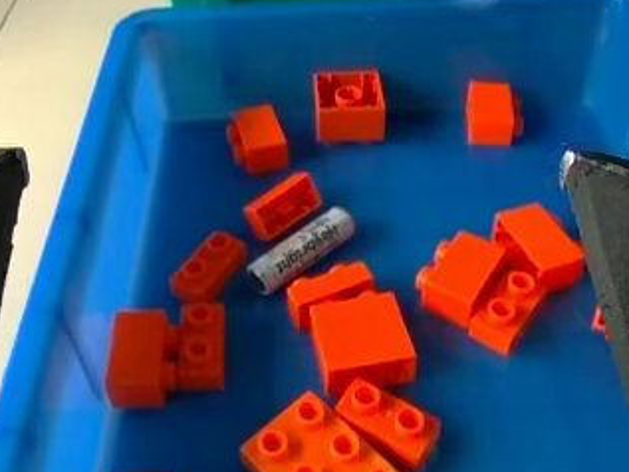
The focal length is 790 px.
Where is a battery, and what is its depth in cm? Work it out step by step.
Pixel: (296, 252)
Opposite edges: (252, 284), (352, 217)
Size in pixels = √((352 − 252)² + (284 − 217)²) = 120 px
Actual size ≈ 4.7 cm
Distance = focal length × actual size ÷ size in pixels = 790 × 4.7 ÷ 120 = 30.9 cm
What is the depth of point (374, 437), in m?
0.233
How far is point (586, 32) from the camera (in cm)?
34.9
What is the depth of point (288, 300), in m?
0.280
